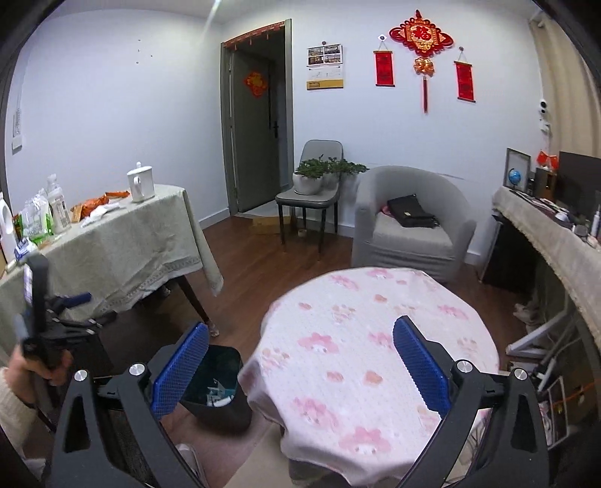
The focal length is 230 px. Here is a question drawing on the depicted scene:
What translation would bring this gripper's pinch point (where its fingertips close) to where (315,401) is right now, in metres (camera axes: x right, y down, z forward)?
(0.022, 0.187, 0.166)

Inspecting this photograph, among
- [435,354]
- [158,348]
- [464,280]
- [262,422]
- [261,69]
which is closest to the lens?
[435,354]

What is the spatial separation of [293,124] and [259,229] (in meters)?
1.013

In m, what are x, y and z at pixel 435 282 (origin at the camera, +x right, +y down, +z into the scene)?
(0.365, 0.080, 0.544)

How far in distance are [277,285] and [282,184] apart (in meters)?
2.256

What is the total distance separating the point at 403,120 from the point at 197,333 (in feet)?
5.989

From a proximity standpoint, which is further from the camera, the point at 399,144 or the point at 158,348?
the point at 399,144

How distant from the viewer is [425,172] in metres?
1.434

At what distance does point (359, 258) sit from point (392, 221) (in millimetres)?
326

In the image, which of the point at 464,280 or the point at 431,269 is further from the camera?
the point at 464,280

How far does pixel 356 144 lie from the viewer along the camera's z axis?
1.632 metres

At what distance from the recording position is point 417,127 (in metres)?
1.349

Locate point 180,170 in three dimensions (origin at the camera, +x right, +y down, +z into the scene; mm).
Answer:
(-1128, -776, 1870)

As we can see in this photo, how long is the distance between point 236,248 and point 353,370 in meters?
1.668

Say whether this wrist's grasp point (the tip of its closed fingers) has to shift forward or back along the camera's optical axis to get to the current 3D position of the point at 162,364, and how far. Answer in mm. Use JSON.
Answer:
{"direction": "back", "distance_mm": 58}

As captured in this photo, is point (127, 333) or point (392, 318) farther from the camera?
point (127, 333)

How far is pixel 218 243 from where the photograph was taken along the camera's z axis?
1983mm

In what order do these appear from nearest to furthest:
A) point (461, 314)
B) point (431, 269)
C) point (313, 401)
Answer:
point (313, 401) < point (461, 314) < point (431, 269)

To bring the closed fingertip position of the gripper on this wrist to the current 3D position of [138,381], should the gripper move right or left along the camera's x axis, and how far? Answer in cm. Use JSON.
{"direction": "left", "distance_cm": 5.8}

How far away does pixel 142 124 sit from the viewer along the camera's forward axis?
53.30 inches

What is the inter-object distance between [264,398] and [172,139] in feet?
7.058

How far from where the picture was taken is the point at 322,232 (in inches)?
63.04

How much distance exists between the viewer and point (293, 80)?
1586 millimetres

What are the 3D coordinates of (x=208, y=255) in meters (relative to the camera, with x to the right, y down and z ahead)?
(-0.344, 0.008, 0.818)

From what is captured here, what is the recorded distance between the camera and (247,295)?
1.342 metres

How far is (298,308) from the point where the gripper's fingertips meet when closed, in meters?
0.367

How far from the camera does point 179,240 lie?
2.333 ft
